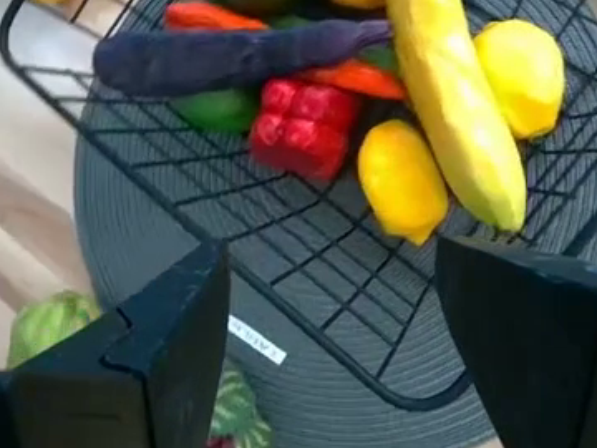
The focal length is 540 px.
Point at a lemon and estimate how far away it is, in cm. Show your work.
Location: (519, 55)
Opposite edges: (505, 21), (551, 129)
Size in the image = √((551 - 505)² + (129 - 21)²) = 117 px
Real size ≈ 6.4 cm
Depth = focal length · real size / size in the image = 540 · 6.4 / 117 = 29.5 cm
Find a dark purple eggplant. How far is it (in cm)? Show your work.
Location: (163, 63)
Opposite edges: (95, 67), (357, 51)
Size in the image = √((357 - 95)² + (67 - 51)²) = 262 px
Real size ≈ 14.3 cm
Depth = focal length · real size / size in the image = 540 · 14.3 / 262 = 29.5 cm
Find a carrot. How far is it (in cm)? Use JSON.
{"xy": [350, 75], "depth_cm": 30.2}
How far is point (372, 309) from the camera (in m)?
0.340
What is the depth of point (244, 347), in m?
0.358
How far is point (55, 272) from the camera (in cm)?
40.3
